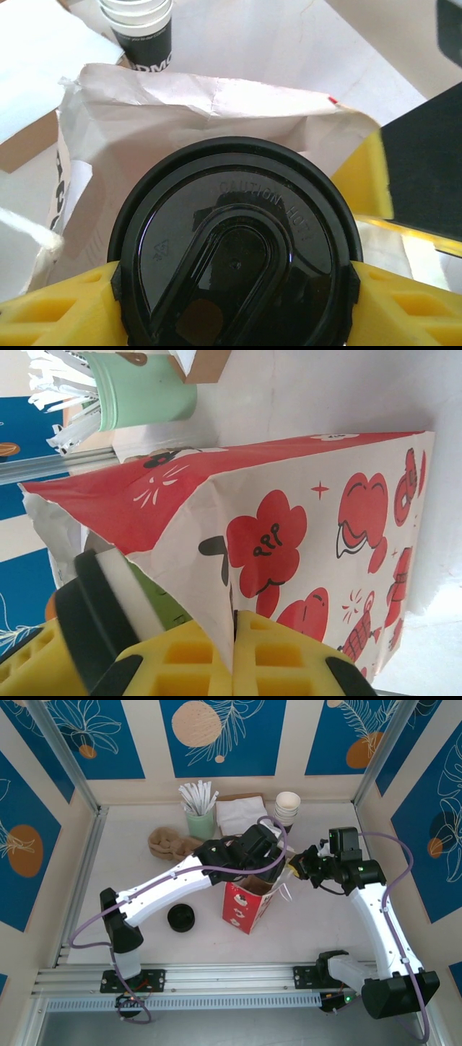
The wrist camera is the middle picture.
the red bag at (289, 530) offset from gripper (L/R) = Right by 2.2cm.
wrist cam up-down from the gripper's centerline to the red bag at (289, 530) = Up by 1.8cm.
